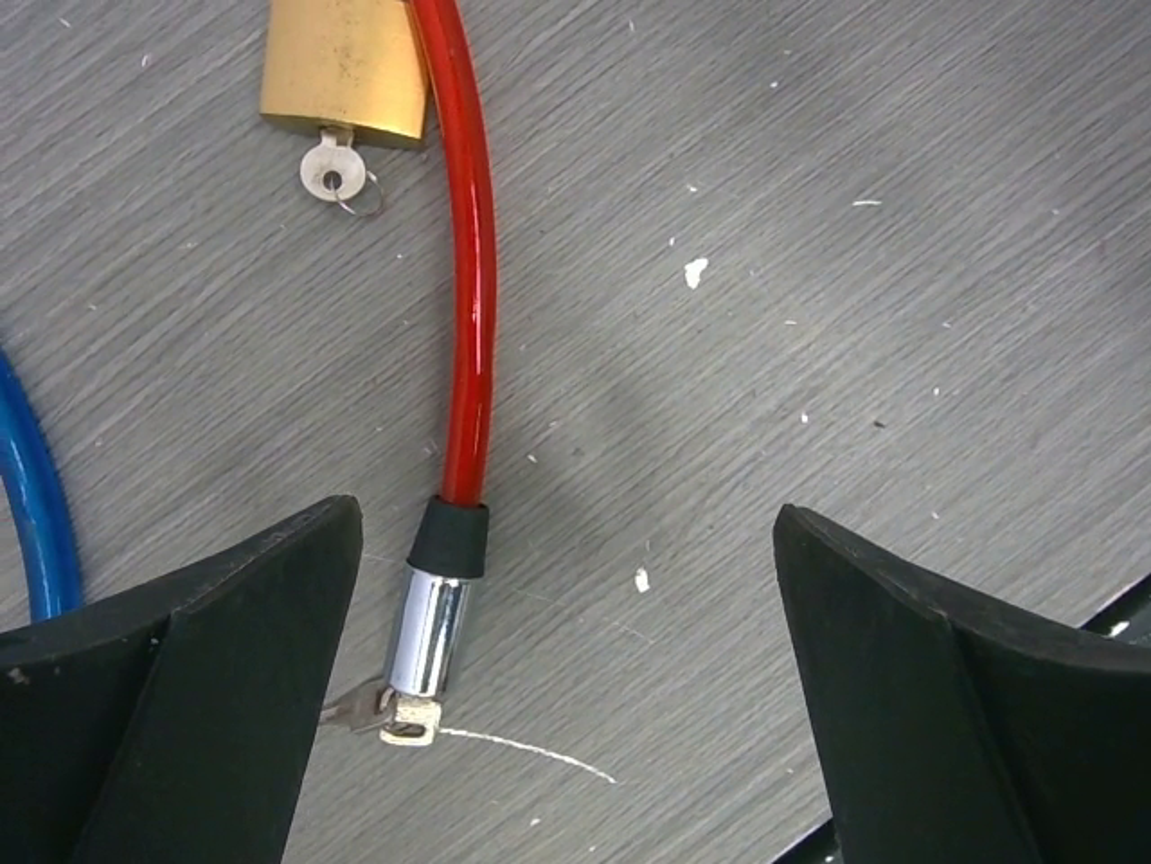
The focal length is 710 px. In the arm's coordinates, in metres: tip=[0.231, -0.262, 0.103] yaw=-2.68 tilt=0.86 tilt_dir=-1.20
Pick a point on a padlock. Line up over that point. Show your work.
Padlock: at (342, 58)
Spot straight below the gripper: (540, 479)
Error right in the picture: about -0.061 m
Error up in the picture: about 0.125 m
Picture right, in the arm's axes = (cos(yaw), sin(yaw)) = (cos(-2.68), sin(-2.68)) = (-0.895, -0.445)
Picture up, in the arm's axes = (-sin(yaw), cos(yaw)) = (0.445, -0.895)
Move = error right * picture right + error up * picture up = -0.061 * (-0.895, -0.445) + 0.125 * (0.445, -0.895) = (0.110, -0.085) m
Target = tip + move = (0.231, -0.262) + (0.110, -0.085) = (0.341, -0.347) m
Distance to move = sqrt(0.110^2 + (-0.085)^2) = 0.139 m
Lined up before the move (within 0.02 m)? 0.139 >= 0.02, so no
